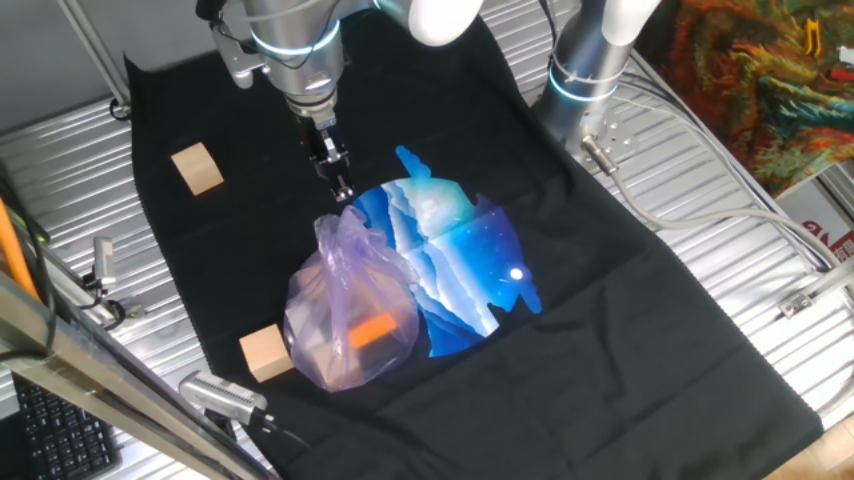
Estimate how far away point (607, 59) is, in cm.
99.8
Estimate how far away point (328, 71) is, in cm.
73.1
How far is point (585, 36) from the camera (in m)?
0.977
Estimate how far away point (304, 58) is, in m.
0.696
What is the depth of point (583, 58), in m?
1.006
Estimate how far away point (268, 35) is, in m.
0.666
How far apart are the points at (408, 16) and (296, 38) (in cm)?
12.7
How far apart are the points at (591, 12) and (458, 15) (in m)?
0.383
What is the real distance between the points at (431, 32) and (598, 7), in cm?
39.3
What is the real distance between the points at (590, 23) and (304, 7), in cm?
50.3
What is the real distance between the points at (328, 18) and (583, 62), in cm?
50.2
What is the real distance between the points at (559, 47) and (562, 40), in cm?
1.5
